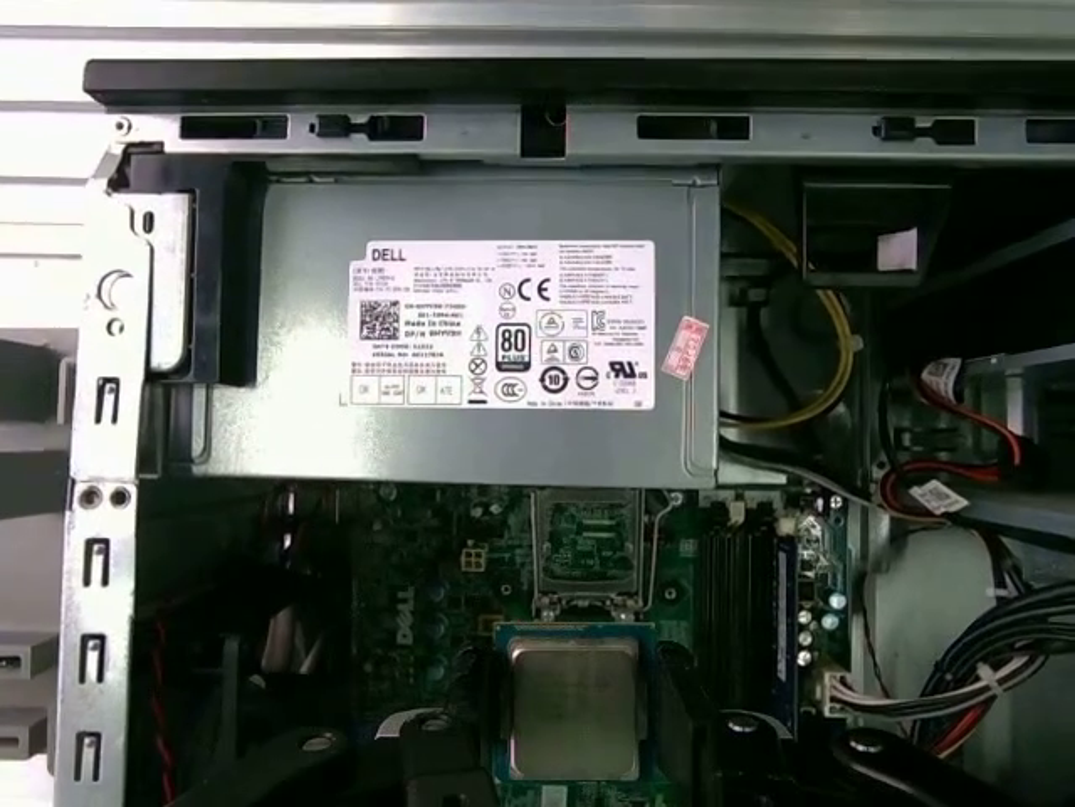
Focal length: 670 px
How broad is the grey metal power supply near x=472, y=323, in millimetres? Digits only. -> 79
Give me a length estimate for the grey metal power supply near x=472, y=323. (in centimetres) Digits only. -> 12
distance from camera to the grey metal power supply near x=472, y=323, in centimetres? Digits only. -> 17
